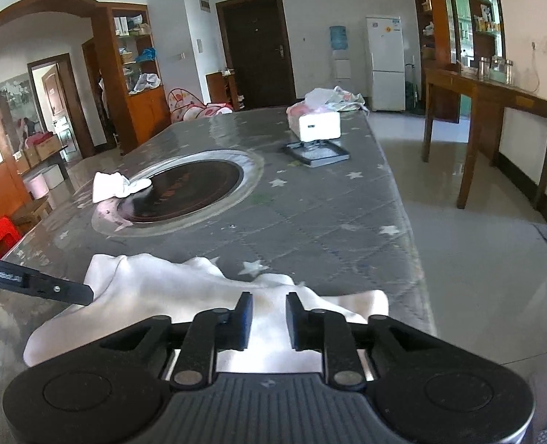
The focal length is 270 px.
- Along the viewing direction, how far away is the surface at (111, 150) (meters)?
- Roughly 3.823 meters.
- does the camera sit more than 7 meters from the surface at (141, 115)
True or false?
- false
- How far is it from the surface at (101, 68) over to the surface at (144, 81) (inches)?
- About 27.4 inches.
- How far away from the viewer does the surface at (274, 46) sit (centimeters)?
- That's 369.7 centimeters.
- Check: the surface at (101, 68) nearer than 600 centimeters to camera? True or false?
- true
